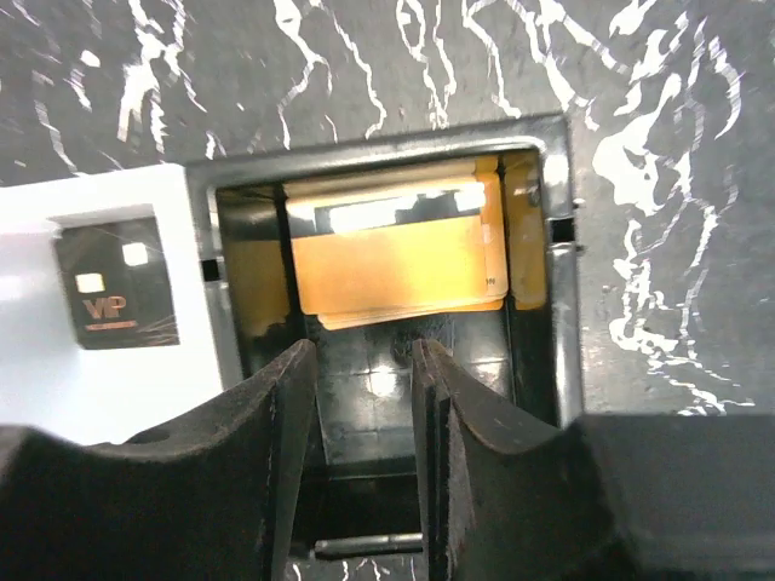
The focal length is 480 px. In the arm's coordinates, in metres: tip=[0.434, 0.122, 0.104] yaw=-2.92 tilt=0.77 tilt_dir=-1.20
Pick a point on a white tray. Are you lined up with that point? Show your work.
White tray: pixel (120, 386)
Going straight down, the gripper lands at: (387, 313)
Gap right in the picture ≈ -0.141 m
Gap up in the picture ≈ -0.044 m
Picture right, in the arm's axes = (cos(yaw), sin(yaw)) = (cos(-2.92), sin(-2.92)) = (-0.976, -0.220)
Picture up, in the arm's axes = (-sin(yaw), cos(yaw)) = (0.220, -0.976)
Move = gap right × picture right + gap up × picture up = -0.141 × (-0.976, -0.220) + (-0.044) × (0.220, -0.976) = (0.128, 0.074) m
Goal = tip + move = (0.434, 0.122) + (0.128, 0.074) = (0.562, 0.196) m
Distance to move = √(0.128² + 0.074²) = 0.148 m
Lined up (within 0.02 m)? 0.148 ≥ 0.02, so no
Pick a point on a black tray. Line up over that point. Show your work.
Black tray: pixel (550, 242)
Going straight down, the gripper lands at: (387, 313)
Gap right in the picture ≈ 0.057 m
Gap up in the picture ≈ 0.033 m
Picture right, in the arm's axes = (cos(yaw), sin(yaw)) = (cos(-2.92), sin(-2.92)) = (-0.976, -0.220)
Picture up, in the arm's axes = (-sin(yaw), cos(yaw)) = (0.220, -0.976)
Move = gap right × picture right + gap up × picture up = 0.057 × (-0.976, -0.220) + 0.033 × (0.220, -0.976) = (-0.048, -0.045) m
Goal = tip + move = (0.434, 0.122) + (-0.048, -0.045) = (0.386, 0.077) m
Distance to move = √((-0.048)² + (-0.045)²) = 0.066 m
Lined up to begin with (within 0.02 m)? 0.066 ≥ 0.02, so no
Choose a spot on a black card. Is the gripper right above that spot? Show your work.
Black card: pixel (115, 297)
Going straight down, the gripper lands at: (387, 313)
Gap right in the picture ≈ -0.132 m
Gap up in the picture ≈ 0.004 m
Picture right, in the arm's axes = (cos(yaw), sin(yaw)) = (cos(-2.92), sin(-2.92)) = (-0.976, -0.220)
Picture up, in the arm's axes = (-sin(yaw), cos(yaw)) = (0.220, -0.976)
Move = gap right × picture right + gap up × picture up = -0.132 × (-0.976, -0.220) + 0.004 × (0.220, -0.976) = (0.130, 0.025) m
Goal = tip + move = (0.434, 0.122) + (0.130, 0.025) = (0.564, 0.147) m
Distance to move = √(0.130² + 0.025²) = 0.132 m
Lined up (within 0.02 m)? 0.132 ≥ 0.02, so no
